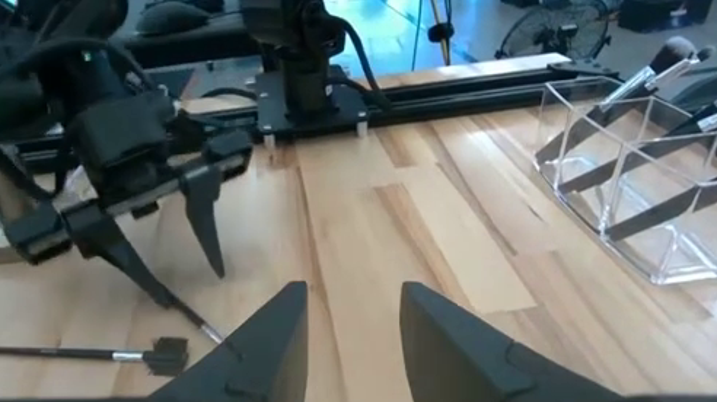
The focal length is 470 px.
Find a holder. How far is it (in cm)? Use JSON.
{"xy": [672, 217], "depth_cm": 31.6}
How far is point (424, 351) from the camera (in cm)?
8.8
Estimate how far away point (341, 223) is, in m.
0.404
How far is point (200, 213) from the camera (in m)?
0.334
